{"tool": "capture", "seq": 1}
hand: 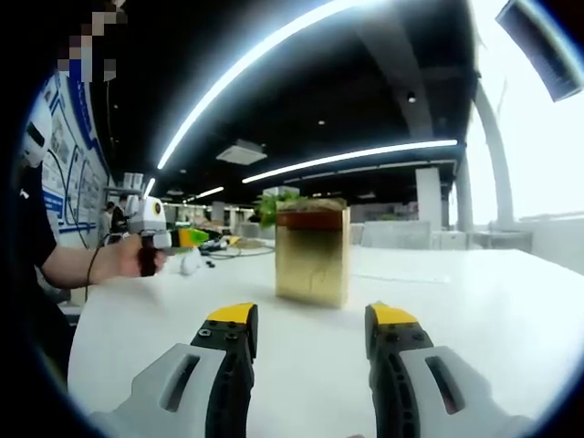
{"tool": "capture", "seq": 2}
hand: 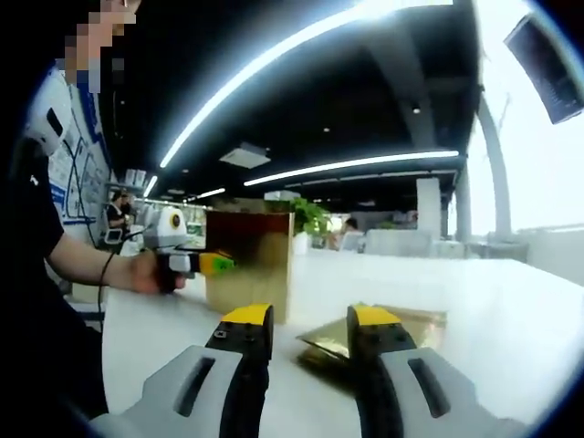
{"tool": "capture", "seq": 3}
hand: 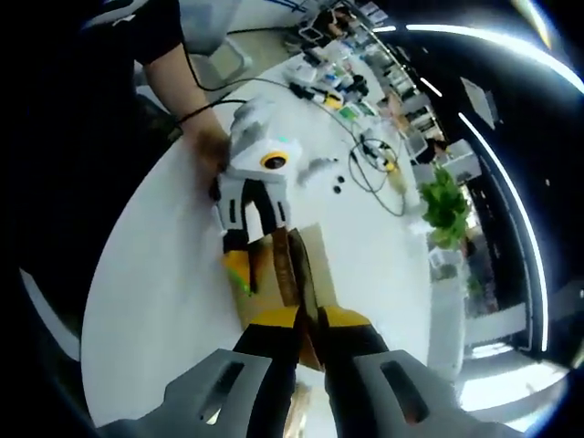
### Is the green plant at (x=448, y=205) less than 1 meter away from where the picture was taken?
Yep

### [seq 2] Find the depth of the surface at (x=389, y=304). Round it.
The camera is 0.3 meters from the surface at (x=389, y=304).

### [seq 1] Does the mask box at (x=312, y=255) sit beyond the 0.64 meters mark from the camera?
Nope

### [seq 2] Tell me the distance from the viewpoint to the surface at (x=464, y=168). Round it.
The depth is 3.6 meters.

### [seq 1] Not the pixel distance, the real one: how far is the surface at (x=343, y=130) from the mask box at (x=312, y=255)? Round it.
I'd say 3.8 meters.

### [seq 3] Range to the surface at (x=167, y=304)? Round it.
The surface at (x=167, y=304) sits about 0.2 meters away.

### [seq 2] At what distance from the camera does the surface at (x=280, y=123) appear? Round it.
It's roughly 3.2 meters from the lens.

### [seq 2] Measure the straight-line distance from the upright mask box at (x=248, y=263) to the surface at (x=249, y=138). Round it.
About 4.0 meters apart.

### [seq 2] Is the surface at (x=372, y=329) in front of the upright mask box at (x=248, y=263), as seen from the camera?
Yep

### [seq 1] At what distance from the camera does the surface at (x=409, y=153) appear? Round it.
About 4.4 meters from the camera.

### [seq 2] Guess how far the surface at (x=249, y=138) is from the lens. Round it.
The camera is 3.7 meters from the surface at (x=249, y=138).

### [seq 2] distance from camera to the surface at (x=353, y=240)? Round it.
It's about 3.0 meters away.

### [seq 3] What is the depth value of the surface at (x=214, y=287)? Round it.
Around 0.2 meters.

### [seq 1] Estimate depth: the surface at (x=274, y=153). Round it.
Somewhere near 4.6 meters.

